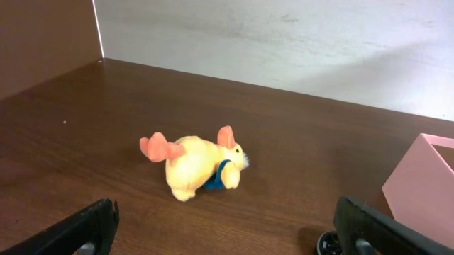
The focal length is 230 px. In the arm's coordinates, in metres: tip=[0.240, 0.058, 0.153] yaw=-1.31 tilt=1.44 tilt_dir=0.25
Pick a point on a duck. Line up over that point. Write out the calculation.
Duck: at (195, 164)
Where the gripper would land: below the image
Gap right in the image ≈ -0.028 m
Gap up in the image ≈ 0.136 m
Image right, in the arm's axes = (cos(yaw), sin(yaw)) = (cos(-1.31), sin(-1.31)) = (0.258, -0.966)
Image up, in the arm's axes = (-sin(yaw), cos(yaw)) = (0.966, 0.258)
Move = gap right × image right + gap up × image up = -0.028 × (0.258, -0.966) + 0.136 × (0.966, 0.258) = (0.124, 0.062) m
Target = tip + move = (0.240, 0.058) + (0.124, 0.062) = (0.364, 0.120) m
Length of the move = √(0.124² + 0.062²) = 0.139 m
Lined up already (within 0.02 m)? 0.139 ≥ 0.02, so no
